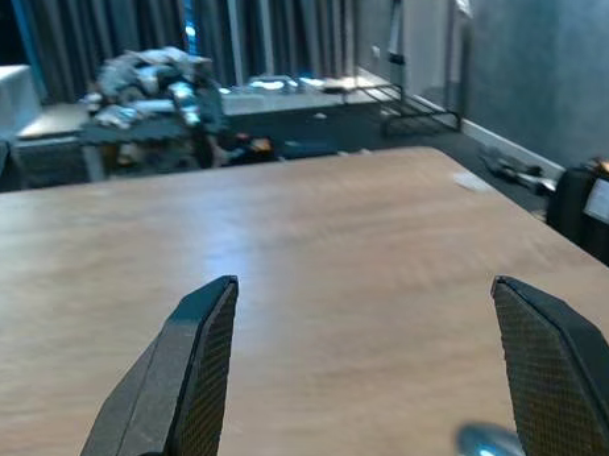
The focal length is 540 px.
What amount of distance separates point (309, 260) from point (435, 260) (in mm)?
87

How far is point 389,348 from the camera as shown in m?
0.283

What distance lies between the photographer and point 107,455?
65 mm

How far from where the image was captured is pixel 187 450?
0.235ft

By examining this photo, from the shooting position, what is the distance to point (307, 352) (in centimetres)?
28.0

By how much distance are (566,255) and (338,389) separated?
0.210 m

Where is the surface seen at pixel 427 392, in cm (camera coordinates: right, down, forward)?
(5.9, 7.8, 25.3)

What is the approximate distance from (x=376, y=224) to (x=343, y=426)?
20.7 centimetres

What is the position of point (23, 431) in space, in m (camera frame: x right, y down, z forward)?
(-0.127, 0.092, 0.241)

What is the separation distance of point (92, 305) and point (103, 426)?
0.287 metres

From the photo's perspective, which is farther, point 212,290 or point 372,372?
point 372,372

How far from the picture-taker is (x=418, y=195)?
47.0cm

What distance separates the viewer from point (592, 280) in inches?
13.34

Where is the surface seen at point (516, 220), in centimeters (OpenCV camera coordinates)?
(16.8, -0.6, 42.1)

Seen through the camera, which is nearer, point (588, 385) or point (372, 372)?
point (588, 385)

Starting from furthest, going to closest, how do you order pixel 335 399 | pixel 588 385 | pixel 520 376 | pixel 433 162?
1. pixel 433 162
2. pixel 335 399
3. pixel 520 376
4. pixel 588 385

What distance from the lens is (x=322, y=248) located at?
15.23 inches

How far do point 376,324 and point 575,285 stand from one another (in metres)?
0.136

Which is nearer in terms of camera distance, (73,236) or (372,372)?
(372,372)

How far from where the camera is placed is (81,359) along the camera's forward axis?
28.6 cm

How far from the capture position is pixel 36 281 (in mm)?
369

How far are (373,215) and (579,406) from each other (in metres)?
0.361

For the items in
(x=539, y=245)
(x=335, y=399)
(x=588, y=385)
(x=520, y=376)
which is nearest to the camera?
(x=588, y=385)
